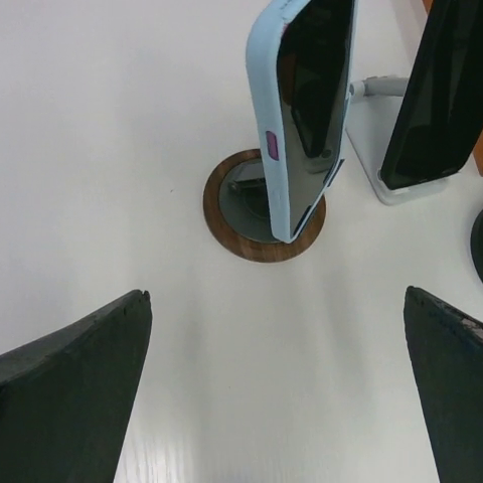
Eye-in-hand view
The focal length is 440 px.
Input: If someone denied that the phone at pixel (302, 30) is farther from the camera than the brown wooden disc at pixel (258, 252), would they be wrong or right?
Output: right
Input: Starting at the camera, which would the arm touch after the shorter straight move, the phone at pixel (302, 30) or the brown wooden disc at pixel (258, 252)?
Output: the phone
